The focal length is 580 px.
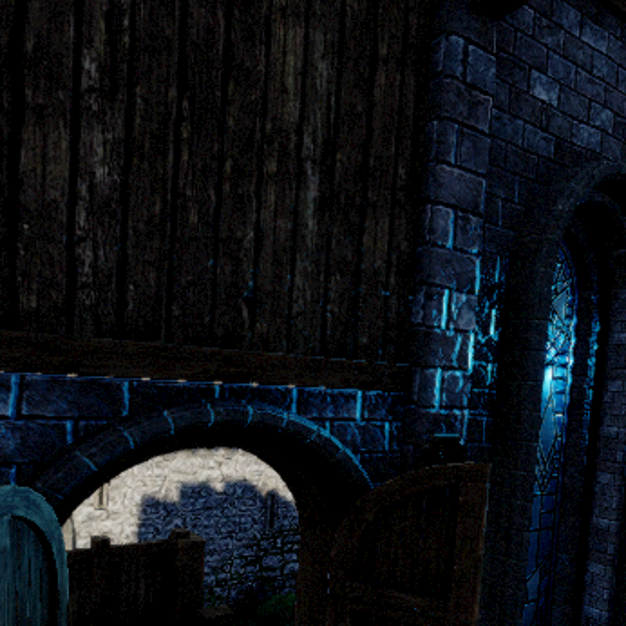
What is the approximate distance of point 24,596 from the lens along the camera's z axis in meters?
1.93

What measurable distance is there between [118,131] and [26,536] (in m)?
1.74

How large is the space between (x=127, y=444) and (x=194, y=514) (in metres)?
24.6

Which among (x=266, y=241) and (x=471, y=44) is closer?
(x=266, y=241)

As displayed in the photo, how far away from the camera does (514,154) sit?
4207 millimetres

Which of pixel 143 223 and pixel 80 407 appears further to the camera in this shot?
pixel 143 223

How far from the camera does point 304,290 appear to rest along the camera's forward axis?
3201 mm

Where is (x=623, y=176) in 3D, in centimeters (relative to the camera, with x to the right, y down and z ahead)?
(219, -92, 453)

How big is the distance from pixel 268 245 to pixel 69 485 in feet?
5.04

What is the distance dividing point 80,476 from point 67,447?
0.15 metres

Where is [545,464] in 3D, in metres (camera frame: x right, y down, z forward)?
(2.02, 1.34, 5.04)

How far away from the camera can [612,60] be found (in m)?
4.95

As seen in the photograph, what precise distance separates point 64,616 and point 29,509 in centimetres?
74

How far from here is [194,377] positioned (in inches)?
108

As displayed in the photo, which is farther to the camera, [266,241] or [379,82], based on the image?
[379,82]

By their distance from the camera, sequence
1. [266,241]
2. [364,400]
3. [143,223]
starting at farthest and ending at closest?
[364,400] → [266,241] → [143,223]

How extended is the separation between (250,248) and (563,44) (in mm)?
2979

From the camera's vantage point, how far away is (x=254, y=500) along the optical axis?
1058 inches

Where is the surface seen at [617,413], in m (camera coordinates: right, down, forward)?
(2.55, 0.88, 4.98)

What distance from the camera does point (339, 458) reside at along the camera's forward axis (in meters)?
3.15

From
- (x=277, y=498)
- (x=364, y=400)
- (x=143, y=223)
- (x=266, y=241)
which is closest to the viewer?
(x=143, y=223)

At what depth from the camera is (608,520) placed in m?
4.86

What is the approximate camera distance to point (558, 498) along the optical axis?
5.14 meters
